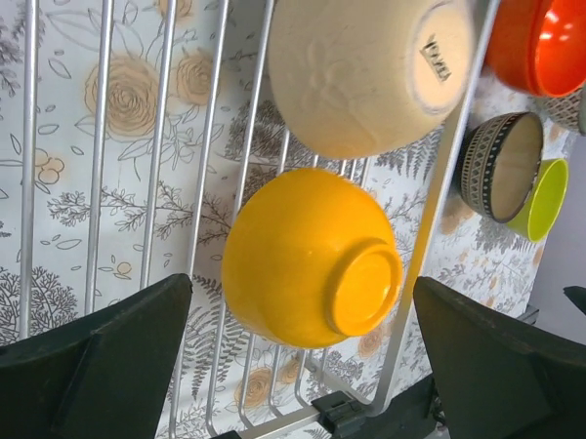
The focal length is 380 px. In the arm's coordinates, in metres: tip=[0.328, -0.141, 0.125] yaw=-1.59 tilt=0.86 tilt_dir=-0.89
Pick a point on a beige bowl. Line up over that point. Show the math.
Beige bowl: pixel (367, 73)
Going straight down, the gripper lands at: (176, 215)
Error right in the image ~ 0.053 m
Error up in the image ~ 0.078 m
Image right, in the arm's axes = (cos(yaw), sin(yaw)) = (cos(-1.59), sin(-1.59)) = (-0.019, -1.000)
Image up, in the arm's axes = (-sin(yaw), cos(yaw)) = (1.000, -0.019)
Move = error right * image right + error up * image up = 0.053 * (-0.019, -1.000) + 0.078 * (1.000, -0.019) = (0.077, -0.054) m
New position = tip + move = (0.328, -0.141) + (0.077, -0.054) = (0.405, -0.195) m
Length of the move = sqrt(0.077**2 + (-0.054)**2) = 0.094 m
Lined up already (within 0.02 m)? 0.094 >= 0.02, so no
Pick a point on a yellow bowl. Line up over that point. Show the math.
Yellow bowl: pixel (311, 267)
Going straight down, the gripper lands at: (176, 215)
Error right in the image ~ 0.026 m
Error up in the image ~ -0.009 m
Image right, in the arm's axes = (cos(yaw), sin(yaw)) = (cos(-1.59), sin(-1.59)) = (-0.019, -1.000)
Image up, in the arm's axes = (-sin(yaw), cos(yaw)) = (1.000, -0.019)
Move = error right * image right + error up * image up = 0.026 * (-0.019, -1.000) + (-0.009) * (1.000, -0.019) = (-0.009, -0.026) m
New position = tip + move = (0.328, -0.141) + (-0.009, -0.026) = (0.319, -0.167) m
Length of the move = sqrt((-0.009)**2 + (-0.026)**2) = 0.028 m
Lined up already (within 0.02 m)? 0.028 >= 0.02, so no
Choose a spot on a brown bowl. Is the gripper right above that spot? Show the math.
Brown bowl: pixel (515, 156)
Going straight down, the gripper lands at: (176, 215)
Error right in the image ~ 0.361 m
Error up in the image ~ 0.005 m
Image right, in the arm's axes = (cos(yaw), sin(yaw)) = (cos(-1.59), sin(-1.59)) = (-0.019, -1.000)
Image up, in the arm's axes = (-sin(yaw), cos(yaw)) = (1.000, -0.019)
Move = error right * image right + error up * image up = 0.361 * (-0.019, -1.000) + 0.005 * (1.000, -0.019) = (-0.002, -0.361) m
New position = tip + move = (0.328, -0.141) + (-0.002, -0.361) = (0.326, -0.502) m
Length of the move = sqrt((-0.002)**2 + (-0.361)**2) = 0.361 m
Lined up (within 0.02 m)? 0.361 >= 0.02, so no
